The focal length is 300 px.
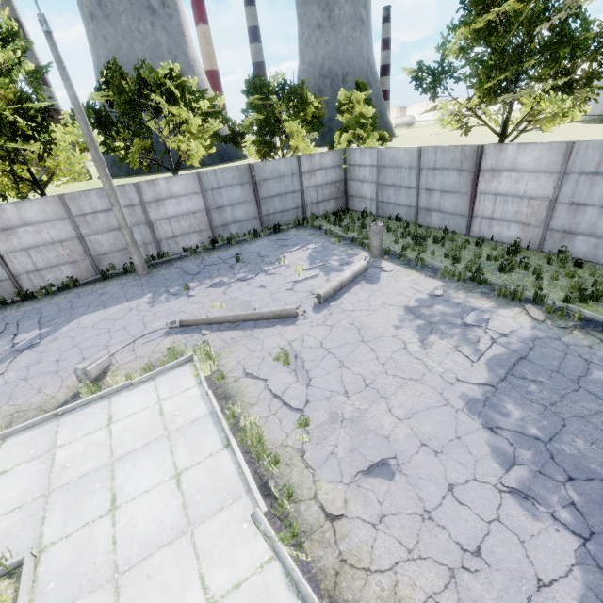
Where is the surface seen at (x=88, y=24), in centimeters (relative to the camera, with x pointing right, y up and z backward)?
(-4371, 5683, -6175)

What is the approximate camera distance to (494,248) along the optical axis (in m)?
12.0

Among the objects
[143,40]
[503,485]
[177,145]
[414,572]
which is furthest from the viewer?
[143,40]

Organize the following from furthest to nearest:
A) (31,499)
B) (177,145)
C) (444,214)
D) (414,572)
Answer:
(177,145), (444,214), (31,499), (414,572)

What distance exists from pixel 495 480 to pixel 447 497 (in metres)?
0.83

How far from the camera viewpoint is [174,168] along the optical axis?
68.8 feet

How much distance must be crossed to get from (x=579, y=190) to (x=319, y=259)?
9140mm

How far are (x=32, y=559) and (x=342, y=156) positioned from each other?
2025 centimetres

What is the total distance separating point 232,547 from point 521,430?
5092 millimetres

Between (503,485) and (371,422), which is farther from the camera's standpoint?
(371,422)

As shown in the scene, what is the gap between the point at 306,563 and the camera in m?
3.98

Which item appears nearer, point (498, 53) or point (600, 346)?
point (600, 346)

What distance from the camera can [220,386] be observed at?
7020 mm

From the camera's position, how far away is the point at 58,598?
3.94 meters

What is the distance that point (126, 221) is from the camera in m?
12.6

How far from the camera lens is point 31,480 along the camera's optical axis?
17.9 feet

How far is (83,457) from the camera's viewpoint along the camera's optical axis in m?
5.76

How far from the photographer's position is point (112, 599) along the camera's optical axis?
3.87m

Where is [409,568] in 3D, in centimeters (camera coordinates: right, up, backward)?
(137, -339, -383)

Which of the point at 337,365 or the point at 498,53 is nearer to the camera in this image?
the point at 337,365

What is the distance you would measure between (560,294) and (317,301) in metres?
7.13

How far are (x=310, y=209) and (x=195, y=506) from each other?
1697 centimetres

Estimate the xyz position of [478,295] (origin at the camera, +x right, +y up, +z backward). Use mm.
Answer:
(5434, 188, -9273)
